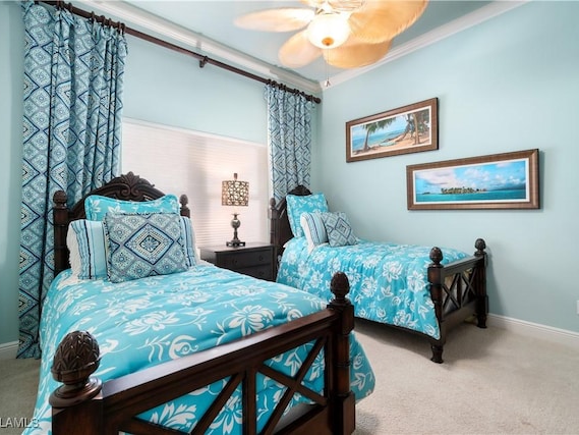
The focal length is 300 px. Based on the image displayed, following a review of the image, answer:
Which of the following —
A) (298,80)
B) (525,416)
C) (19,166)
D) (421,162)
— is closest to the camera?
(525,416)

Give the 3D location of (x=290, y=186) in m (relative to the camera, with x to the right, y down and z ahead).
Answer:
(0.02, -0.41, 4.06)

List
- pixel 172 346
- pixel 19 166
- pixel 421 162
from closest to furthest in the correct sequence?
pixel 172 346 < pixel 19 166 < pixel 421 162

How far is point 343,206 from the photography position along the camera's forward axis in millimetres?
4235

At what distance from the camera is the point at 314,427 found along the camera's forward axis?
4.17 ft

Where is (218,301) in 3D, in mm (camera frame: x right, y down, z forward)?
(-310, 365, 1323)

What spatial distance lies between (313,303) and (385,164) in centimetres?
278

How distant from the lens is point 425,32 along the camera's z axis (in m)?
3.22

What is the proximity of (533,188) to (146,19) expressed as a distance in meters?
3.87

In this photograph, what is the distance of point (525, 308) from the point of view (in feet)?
8.82

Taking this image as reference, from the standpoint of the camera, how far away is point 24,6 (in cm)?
229

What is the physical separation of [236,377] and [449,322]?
6.65 ft

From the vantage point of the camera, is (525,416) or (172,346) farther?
(525,416)

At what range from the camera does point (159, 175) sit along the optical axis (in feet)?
10.1

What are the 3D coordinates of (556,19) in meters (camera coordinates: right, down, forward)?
(2.26, -1.67, 2.53)

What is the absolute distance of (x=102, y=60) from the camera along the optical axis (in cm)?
257

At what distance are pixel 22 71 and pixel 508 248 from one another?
4.31 m

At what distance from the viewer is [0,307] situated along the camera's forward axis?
2248 mm

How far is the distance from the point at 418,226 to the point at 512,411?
203 cm

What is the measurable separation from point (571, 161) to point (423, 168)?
1212 mm

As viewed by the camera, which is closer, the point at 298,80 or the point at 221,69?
the point at 221,69

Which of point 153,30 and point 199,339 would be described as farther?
point 153,30

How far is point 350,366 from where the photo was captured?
143 centimetres
